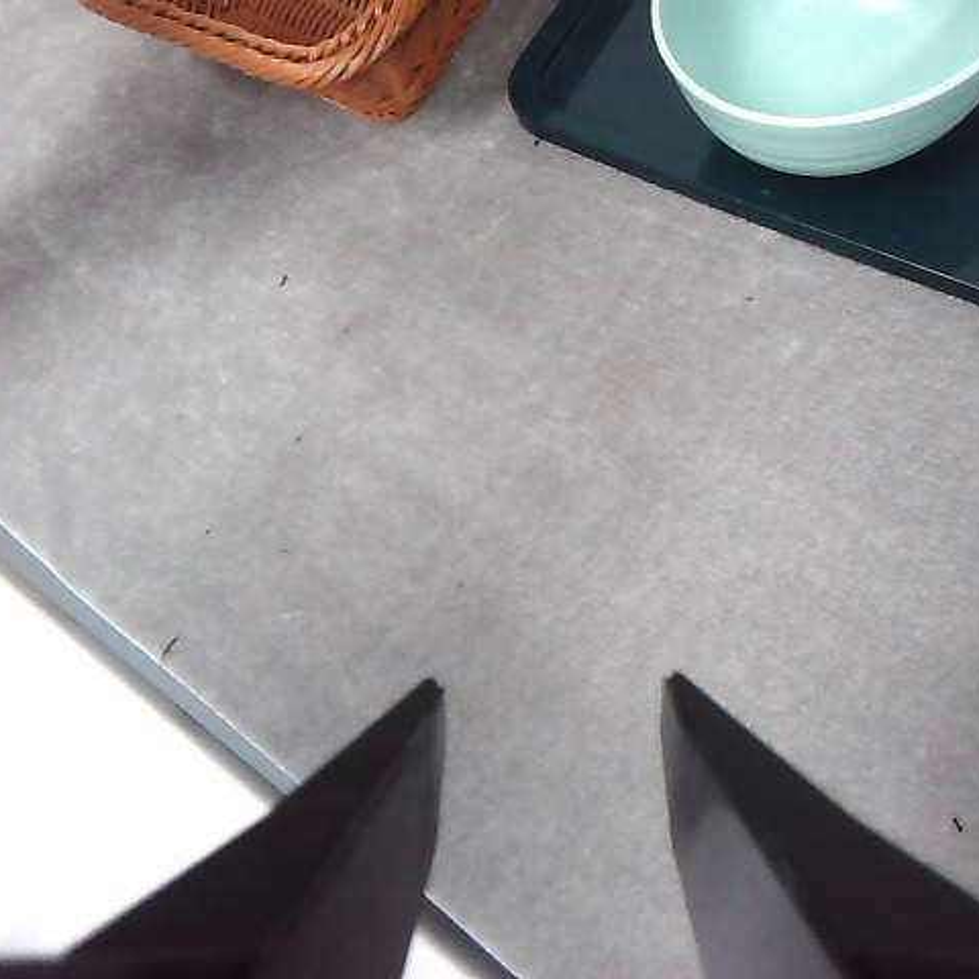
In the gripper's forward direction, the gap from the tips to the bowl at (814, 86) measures 269 mm.
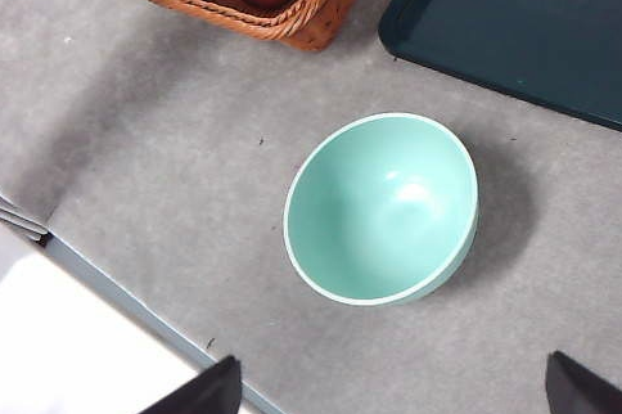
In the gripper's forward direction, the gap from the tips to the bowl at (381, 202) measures 270 mm.
